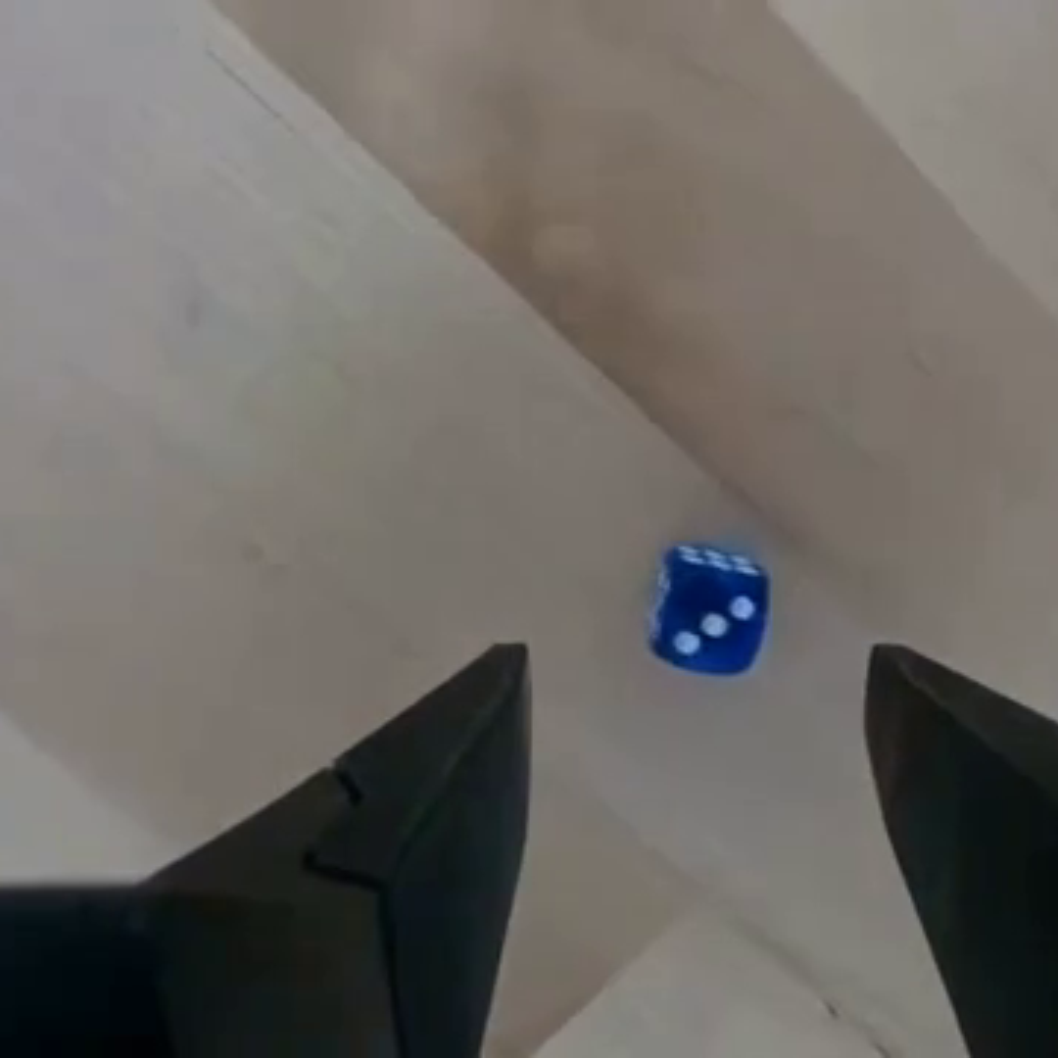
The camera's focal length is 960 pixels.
What's the distance from my viewpoint to the tiny blue die at <709, 612>? A rough figure will do.
5 inches
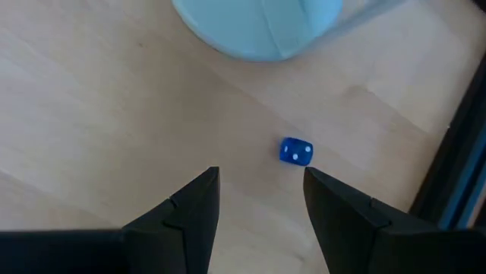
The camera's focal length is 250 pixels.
What's the distance from my viewpoint to the tiny blue die at <295, 151>? A rough figure will do.
5 inches
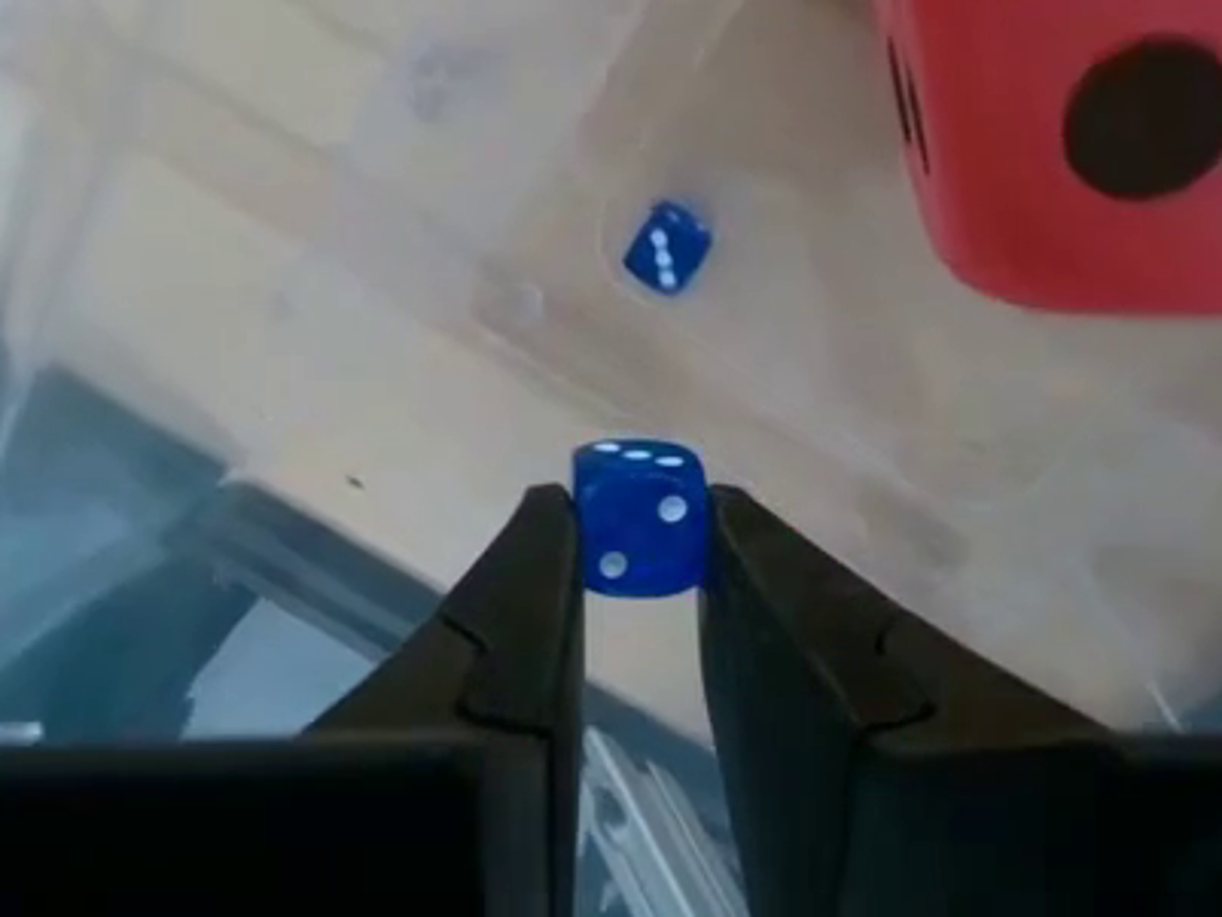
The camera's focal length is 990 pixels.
What's the distance from my viewpoint to the red die at <1199, 47>? A rough figure will do.
4 inches
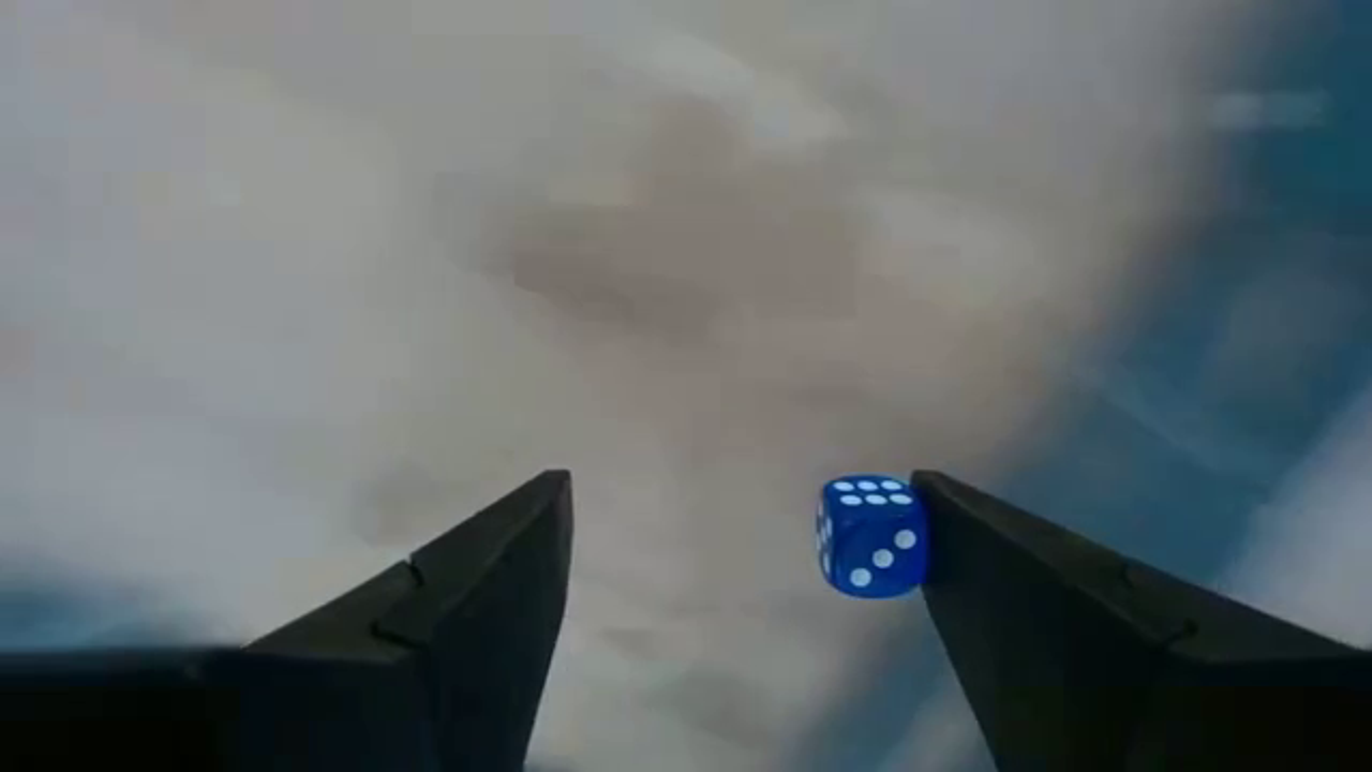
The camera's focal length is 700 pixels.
What's the distance from my viewpoint to the small blue die at <873, 535>? A rough figure will do.
4 inches
